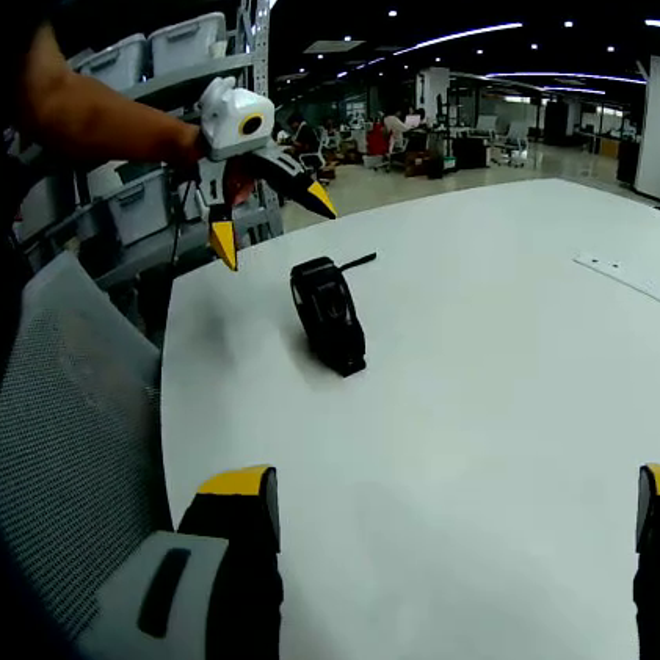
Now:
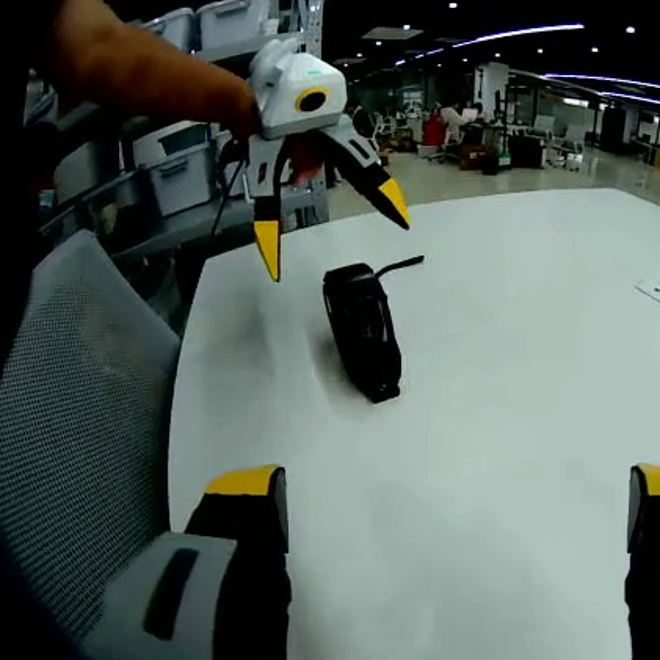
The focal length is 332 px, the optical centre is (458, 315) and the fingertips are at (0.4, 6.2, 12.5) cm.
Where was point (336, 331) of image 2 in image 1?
[305, 322]
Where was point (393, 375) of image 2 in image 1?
[358, 352]
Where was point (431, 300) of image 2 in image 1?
[387, 291]
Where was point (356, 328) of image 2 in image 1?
[323, 310]
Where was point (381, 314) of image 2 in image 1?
[344, 295]
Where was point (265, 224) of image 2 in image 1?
[221, 224]
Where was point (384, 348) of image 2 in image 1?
[349, 331]
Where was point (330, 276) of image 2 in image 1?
[296, 270]
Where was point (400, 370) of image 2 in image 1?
[365, 350]
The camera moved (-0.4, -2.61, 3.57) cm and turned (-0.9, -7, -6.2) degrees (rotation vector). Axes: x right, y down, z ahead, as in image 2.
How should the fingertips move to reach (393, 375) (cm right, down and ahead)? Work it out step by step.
Same point in image 1: (358, 352)
Lens distortion: small
Corrected for the turn = (358, 352) rotated by (0.9, 7, 6.2) degrees = (398, 337)
Parallax in y = 337 - 375 = -38 px
Pixels from centre = 337 - 315 = 22 px
Depth = (focal length * move down - pixels from centre * move ahead) / parallax = (332 * (-2.61) - 22 * 3.57) / (-38) = (-866.52 - 78.54) / (-38) = -945.06 / (-38) = 24.9 cm
Right of the camera ≈ -5.0 cm
Down from the camera ≈ 4.6 cm
From the fingertips = (right, down, depth) - fingertips = (-5.0, 4.6, 24.9) - (0.4, 6.2, 12.5) = (-5.4, -1.6, 12.4) cm
Between the fingers? no
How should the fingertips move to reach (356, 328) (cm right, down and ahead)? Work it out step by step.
Same point in image 1: (323, 310)
Lens distortion: small
Corrected for the turn = (323, 310) rotated by (0.9, 7, 6.2) degrees = (370, 293)
Parallax in y = 293 - 328 = -35 px
Pixels from centre = 293 - 315 = -22 px
Depth = (focal length * move down - pixels from centre * move ahead) / parallax = (332 * (-2.61) - (-22) * 3.57) / (-35) = (-866.52 - (-78.54)) / (-35) = -787.98 / (-35) = 22.5 cm
Right of the camera ≈ -7.1 cm
Down from the camera ≈ 0.9 cm
From the fingertips = (right, down, depth) - fingertips = (-7.1, 0.9, 22.5) - (0.4, 6.2, 12.5) = (-7.5, -5.3, 10.0) cm
Between the fingers? no
